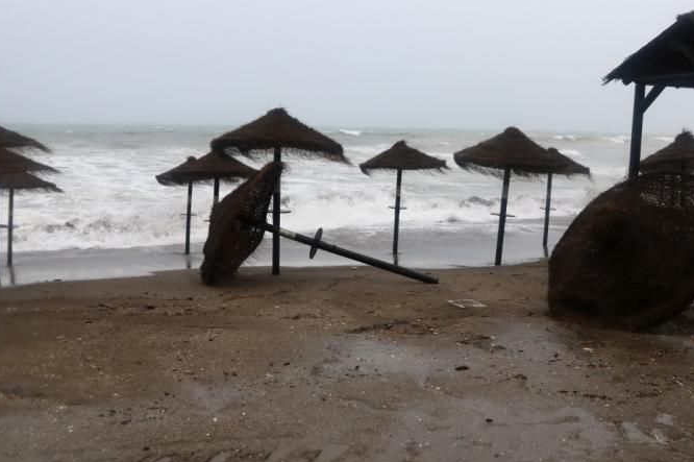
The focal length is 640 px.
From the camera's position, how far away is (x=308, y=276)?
35.9 feet

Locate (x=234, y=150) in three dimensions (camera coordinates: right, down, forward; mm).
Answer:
(-1862, -1338, 10727)

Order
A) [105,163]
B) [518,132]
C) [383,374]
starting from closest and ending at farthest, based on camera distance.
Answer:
1. [383,374]
2. [518,132]
3. [105,163]

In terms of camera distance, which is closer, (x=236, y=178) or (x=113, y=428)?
(x=113, y=428)

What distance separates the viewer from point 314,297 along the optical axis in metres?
8.79

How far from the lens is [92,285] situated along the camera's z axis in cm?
1005

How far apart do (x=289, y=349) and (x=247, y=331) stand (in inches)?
32.3

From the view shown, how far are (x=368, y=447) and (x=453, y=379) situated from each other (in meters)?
1.41

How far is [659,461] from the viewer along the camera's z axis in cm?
383

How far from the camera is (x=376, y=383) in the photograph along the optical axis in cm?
519

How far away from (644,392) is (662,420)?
1.64 ft

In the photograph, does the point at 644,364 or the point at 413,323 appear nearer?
the point at 644,364

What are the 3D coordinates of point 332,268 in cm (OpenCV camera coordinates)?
(-26, 69, 1194)

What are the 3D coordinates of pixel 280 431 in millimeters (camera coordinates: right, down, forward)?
(-435, 1318, 4296)

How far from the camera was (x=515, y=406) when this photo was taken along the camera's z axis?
4.68 m

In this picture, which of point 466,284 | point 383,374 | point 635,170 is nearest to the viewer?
point 383,374

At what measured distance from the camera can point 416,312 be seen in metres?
7.69

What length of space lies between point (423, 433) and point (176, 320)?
3.87m

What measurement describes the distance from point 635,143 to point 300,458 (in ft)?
20.8

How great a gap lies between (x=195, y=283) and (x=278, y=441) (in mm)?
6580

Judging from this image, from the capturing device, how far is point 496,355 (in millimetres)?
5862

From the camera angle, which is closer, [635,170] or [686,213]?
[686,213]

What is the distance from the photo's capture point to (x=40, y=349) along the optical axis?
606cm
